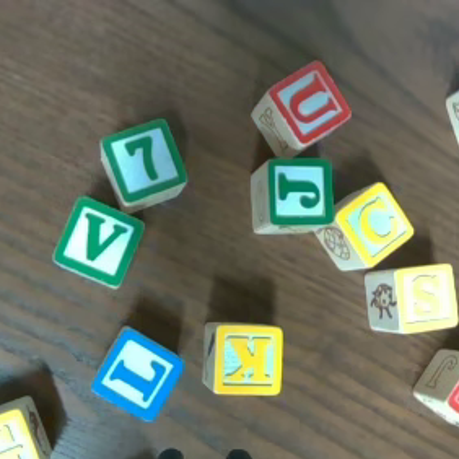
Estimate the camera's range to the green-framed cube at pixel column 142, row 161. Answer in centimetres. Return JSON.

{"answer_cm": 22}

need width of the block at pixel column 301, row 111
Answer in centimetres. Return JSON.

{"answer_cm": 4}

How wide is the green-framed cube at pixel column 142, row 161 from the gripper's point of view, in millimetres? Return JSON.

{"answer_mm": 32}

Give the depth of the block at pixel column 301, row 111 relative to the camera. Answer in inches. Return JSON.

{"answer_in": 9}

